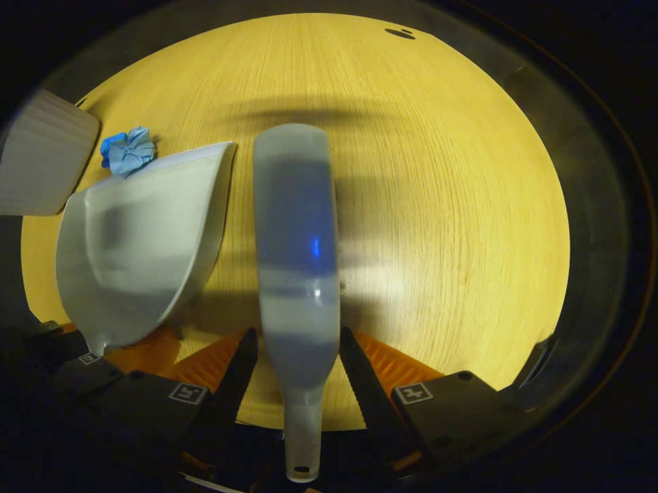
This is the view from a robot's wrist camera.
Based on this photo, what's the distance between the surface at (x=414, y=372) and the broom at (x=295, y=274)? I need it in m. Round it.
Roughly 0.08m.
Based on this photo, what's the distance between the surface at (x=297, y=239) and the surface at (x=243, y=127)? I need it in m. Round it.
Roughly 0.12m.
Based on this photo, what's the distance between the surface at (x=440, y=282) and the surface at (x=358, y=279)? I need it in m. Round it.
Roughly 0.06m.
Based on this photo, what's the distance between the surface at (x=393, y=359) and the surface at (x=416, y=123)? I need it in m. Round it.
Roughly 0.19m.
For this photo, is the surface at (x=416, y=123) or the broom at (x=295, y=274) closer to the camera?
The broom at (x=295, y=274).
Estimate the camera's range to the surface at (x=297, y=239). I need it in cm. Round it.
10cm from the camera.
